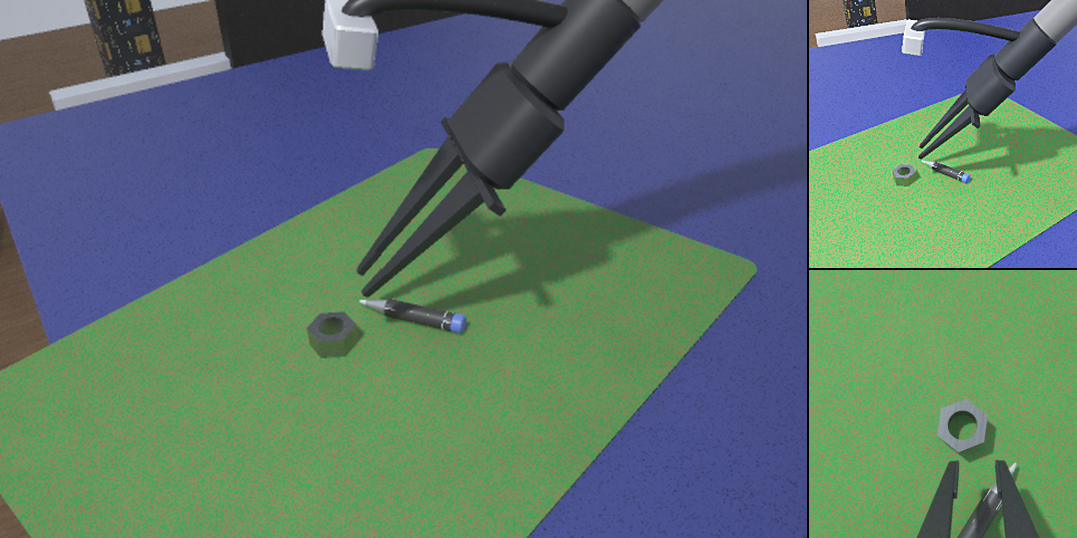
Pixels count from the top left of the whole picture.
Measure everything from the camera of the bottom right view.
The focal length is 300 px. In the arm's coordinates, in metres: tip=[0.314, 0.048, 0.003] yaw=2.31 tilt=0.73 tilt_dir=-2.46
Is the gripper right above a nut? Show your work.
Nut: pixel (958, 411)
Where the gripper would land if lowered straight down: (974, 464)
Offset right in the picture ≈ -0.011 m
Offset up in the picture ≈ 0.036 m
Picture right, in the arm's axes = (cos(yaw), sin(yaw)) = (cos(2.31), sin(2.31)) = (-0.674, 0.739)
Picture up, in the arm's axes = (-sin(yaw), cos(yaw)) = (-0.739, -0.674)
Move = offset right * picture right + offset up * picture up = -0.011 * (-0.674, 0.739) + 0.036 * (-0.739, -0.674) = (-0.019, -0.032) m
Target = tip + move = (0.314, 0.048) + (-0.019, -0.032) = (0.295, 0.016) m
Length of the move = sqrt((-0.019)^2 + (-0.032)^2) = 0.037 m
Lined up (within 0.02 m)? 0.037 >= 0.02, so no
